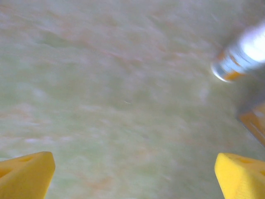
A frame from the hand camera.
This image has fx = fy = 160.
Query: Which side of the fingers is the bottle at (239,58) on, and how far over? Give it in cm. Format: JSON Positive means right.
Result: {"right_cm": 14.9}
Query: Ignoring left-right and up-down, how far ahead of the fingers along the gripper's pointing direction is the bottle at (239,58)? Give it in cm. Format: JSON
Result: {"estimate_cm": 16.4}
